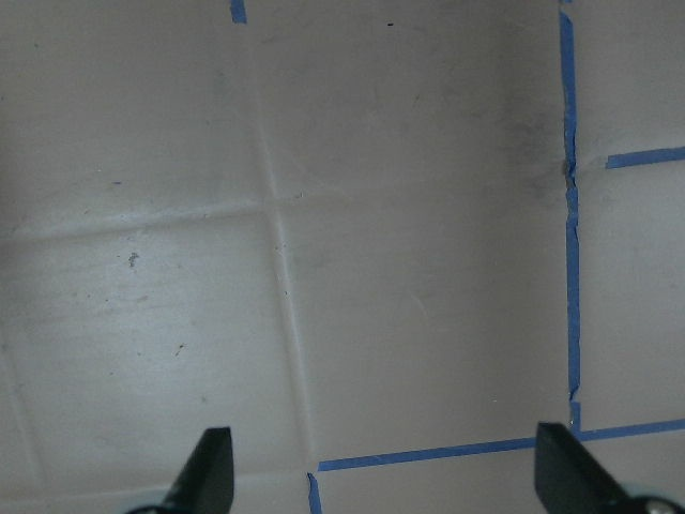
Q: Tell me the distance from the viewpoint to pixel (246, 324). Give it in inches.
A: Its depth is about 16.8 in.
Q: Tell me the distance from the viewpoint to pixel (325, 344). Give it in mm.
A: 430 mm or so.
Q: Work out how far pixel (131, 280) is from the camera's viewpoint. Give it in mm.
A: About 416 mm.
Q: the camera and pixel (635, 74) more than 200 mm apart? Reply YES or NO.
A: YES
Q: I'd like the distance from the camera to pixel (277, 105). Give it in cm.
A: Roughly 38.5 cm.
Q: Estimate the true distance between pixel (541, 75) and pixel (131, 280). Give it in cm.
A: Best guess: 36.6 cm.
